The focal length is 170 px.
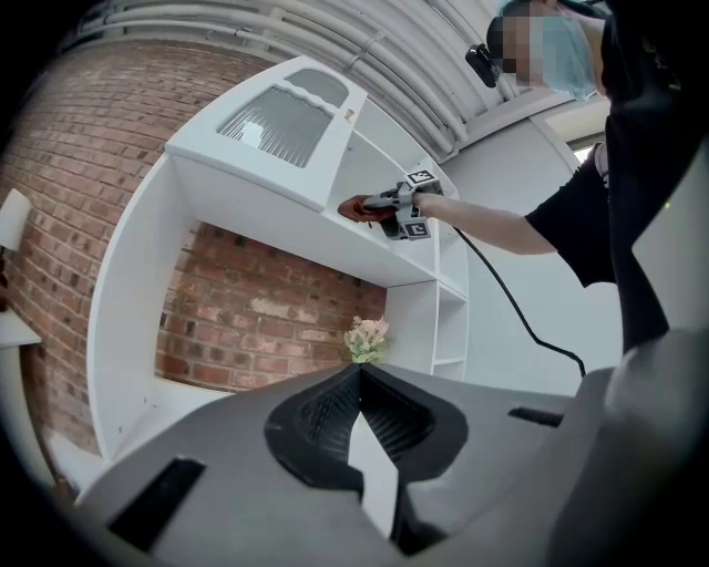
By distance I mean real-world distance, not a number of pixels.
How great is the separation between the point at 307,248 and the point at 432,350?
0.464 metres

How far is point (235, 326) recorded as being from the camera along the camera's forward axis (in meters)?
0.426

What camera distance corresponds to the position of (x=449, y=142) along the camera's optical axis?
40.64 inches

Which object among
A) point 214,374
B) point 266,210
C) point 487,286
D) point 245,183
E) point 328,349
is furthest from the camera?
point 487,286

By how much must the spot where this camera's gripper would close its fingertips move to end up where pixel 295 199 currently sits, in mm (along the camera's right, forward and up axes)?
(-112, 150, 194)

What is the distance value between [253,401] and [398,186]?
1.411 feet

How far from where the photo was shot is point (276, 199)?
26.3 centimetres

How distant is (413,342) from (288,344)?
40.9cm

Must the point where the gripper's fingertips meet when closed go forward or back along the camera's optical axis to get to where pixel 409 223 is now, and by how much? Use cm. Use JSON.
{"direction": "forward", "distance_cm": 23.5}

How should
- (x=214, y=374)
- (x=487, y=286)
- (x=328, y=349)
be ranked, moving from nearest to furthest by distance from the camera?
(x=214, y=374) → (x=328, y=349) → (x=487, y=286)

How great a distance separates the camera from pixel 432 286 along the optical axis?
51.9cm

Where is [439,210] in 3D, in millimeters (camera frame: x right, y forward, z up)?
(168, 305, 144)

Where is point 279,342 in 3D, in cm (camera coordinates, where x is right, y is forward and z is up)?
(-24.6, 49.4, -19.6)

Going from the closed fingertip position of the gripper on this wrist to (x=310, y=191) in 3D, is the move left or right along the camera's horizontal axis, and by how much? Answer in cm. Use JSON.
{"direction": "left", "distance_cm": 8.6}

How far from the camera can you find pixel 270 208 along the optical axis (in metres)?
0.288

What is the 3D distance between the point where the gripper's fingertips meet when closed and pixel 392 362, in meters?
0.512

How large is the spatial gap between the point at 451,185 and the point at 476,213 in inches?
29.84

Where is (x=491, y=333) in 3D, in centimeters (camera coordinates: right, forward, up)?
(77.6, 79.1, -30.0)

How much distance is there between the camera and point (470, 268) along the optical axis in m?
0.994

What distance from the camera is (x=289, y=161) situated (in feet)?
0.821

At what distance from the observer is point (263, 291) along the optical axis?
0.487 m

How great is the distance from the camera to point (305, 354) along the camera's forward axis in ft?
1.755

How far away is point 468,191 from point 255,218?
1.499 metres

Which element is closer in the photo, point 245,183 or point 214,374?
point 245,183

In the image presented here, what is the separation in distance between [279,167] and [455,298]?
0.712 metres

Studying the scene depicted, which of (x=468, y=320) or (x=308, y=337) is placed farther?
(x=468, y=320)

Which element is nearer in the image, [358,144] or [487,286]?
[358,144]
